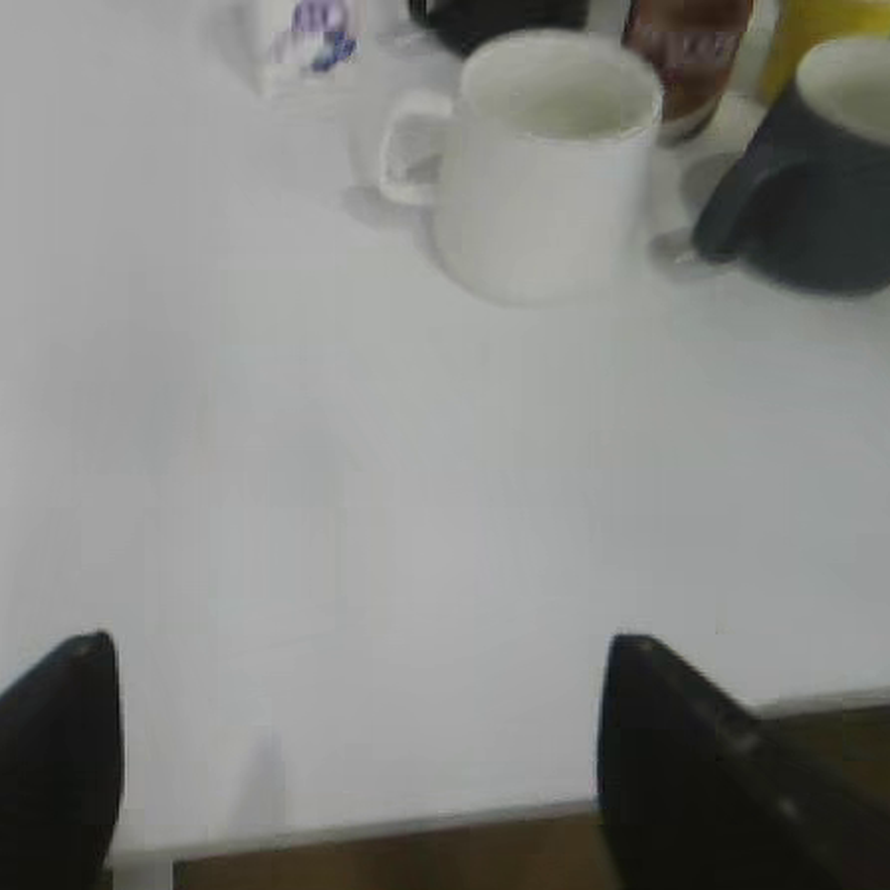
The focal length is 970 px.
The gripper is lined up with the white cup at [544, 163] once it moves 0.076 m to the right and 0.041 m up.
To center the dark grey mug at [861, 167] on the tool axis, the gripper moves 0.204 m to the right and 0.037 m up.
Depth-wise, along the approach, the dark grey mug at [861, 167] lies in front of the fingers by 0.307 m.
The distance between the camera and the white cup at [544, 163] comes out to 0.379 m.
